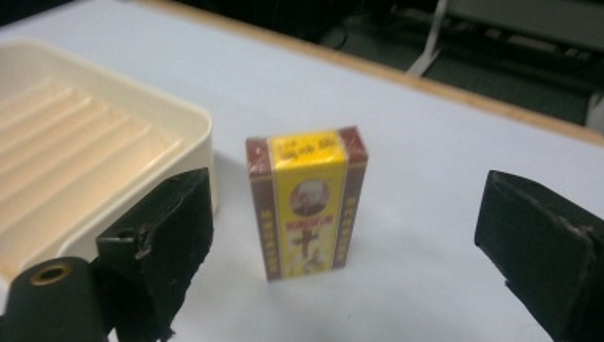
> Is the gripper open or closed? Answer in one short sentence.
The gripper is open.
> What's the depth of the small box at pixel (x=308, y=200) in this frame, in meters? Just the number.
0.185
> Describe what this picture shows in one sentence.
A small yellow and brown box with a portrait on its front stands on a white table between two black gripper fingers, with part of a cream-coloured ridged tray on the left.
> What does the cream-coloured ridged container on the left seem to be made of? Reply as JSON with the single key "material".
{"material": "plastic"}
